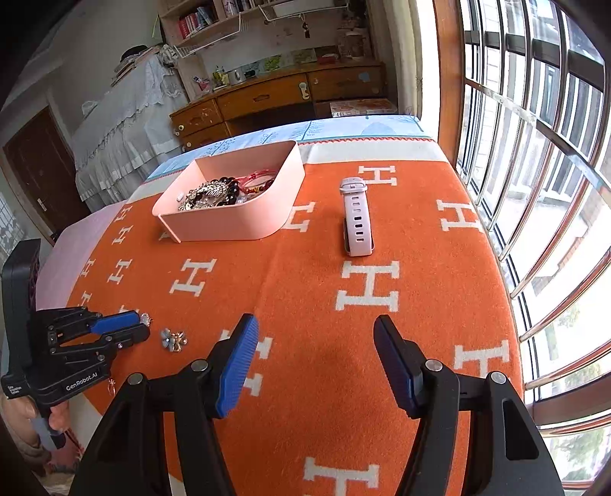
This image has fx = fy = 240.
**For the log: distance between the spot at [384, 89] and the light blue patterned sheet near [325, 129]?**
0.773 meters

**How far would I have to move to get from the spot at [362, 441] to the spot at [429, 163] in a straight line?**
0.307 meters

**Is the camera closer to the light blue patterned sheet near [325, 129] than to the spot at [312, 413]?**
no

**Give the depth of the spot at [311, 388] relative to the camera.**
0.138 meters

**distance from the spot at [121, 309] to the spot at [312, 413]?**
0.259 meters

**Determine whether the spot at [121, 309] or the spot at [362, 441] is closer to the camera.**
the spot at [362, 441]

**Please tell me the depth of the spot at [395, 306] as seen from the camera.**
0.161 meters

